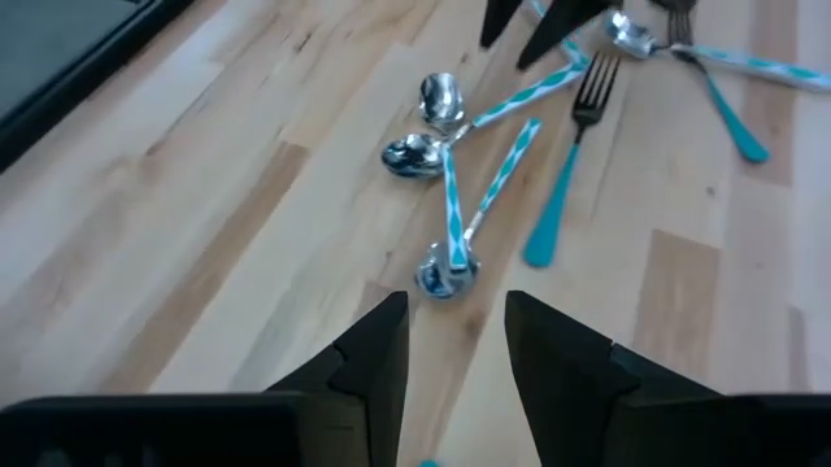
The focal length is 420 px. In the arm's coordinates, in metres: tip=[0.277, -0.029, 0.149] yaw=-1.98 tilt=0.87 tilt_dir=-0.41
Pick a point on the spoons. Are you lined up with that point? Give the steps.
Spoons: pixel (447, 278)
Spot straight below the gripper: (437, 404)
Gap right in the image: about 0.008 m
Gap up in the image: about 0.072 m
Image right, in the arm's axes = (cos(yaw), sin(yaw)) = (cos(-1.98), sin(-1.98)) = (-0.398, -0.917)
Image up, in the arm's axes = (-sin(yaw), cos(yaw)) = (0.917, -0.398)
Move = gap right * image right + gap up * image up = 0.008 * (-0.398, -0.917) + 0.072 * (0.917, -0.398) = (0.063, -0.036) m
Goal = tip + move = (0.277, -0.029) + (0.063, -0.036) = (0.340, -0.065) m
Length of the move = sqrt(0.063^2 + (-0.036)^2) = 0.073 m
Lined up (within 0.02 m)? 0.073 >= 0.02, so no
